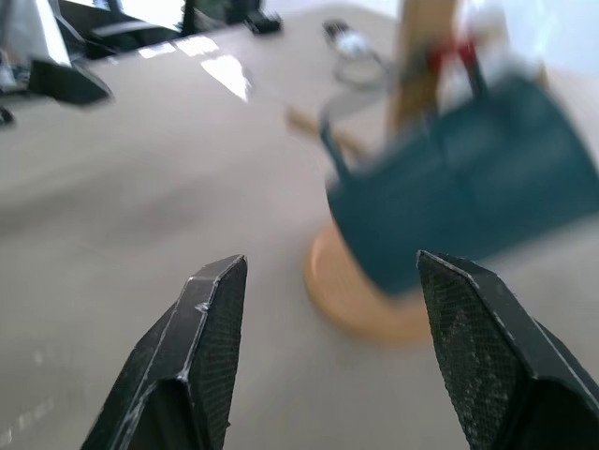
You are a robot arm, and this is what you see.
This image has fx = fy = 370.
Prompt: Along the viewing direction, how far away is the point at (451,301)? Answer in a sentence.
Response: The point at (451,301) sits about 3.2 in away.

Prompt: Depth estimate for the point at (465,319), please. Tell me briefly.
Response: About 3.0 in from the camera.

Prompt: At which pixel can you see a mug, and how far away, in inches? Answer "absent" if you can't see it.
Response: (458,198), 6.4 in

